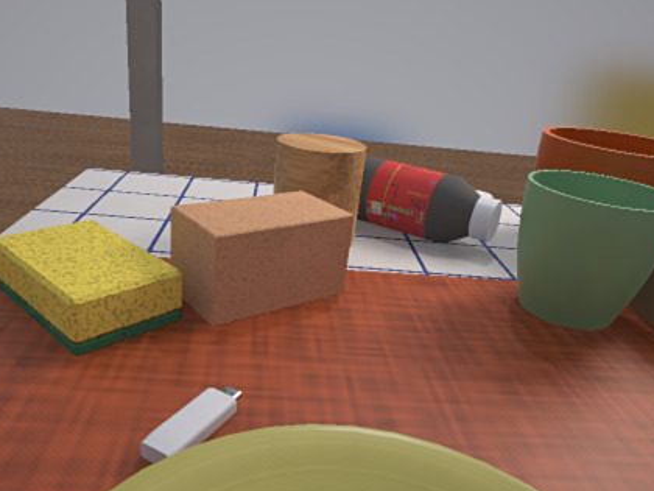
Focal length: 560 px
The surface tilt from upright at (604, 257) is 7°.
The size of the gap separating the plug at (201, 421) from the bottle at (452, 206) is 224 mm.
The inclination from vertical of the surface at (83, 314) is 0°.
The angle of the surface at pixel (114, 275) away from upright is 90°.
